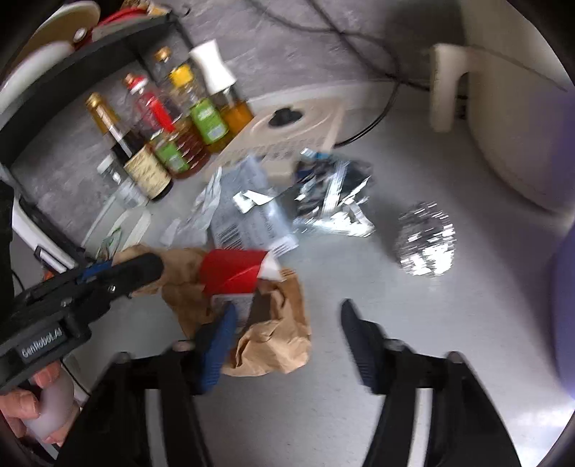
### Tell which is farther away: the spot at (271, 147) or the spot at (245, 125).
A) the spot at (271, 147)
B) the spot at (245, 125)
B

### Identify whichever of the spot at (369, 252) and the spot at (319, 431) lies farther from the camera.
A) the spot at (319, 431)
B) the spot at (369, 252)
B

### Work out how far the spot at (272, 224) is from the camera's viewpoint.
A) 88 millimetres
B) 342 millimetres
C) 173 millimetres
C

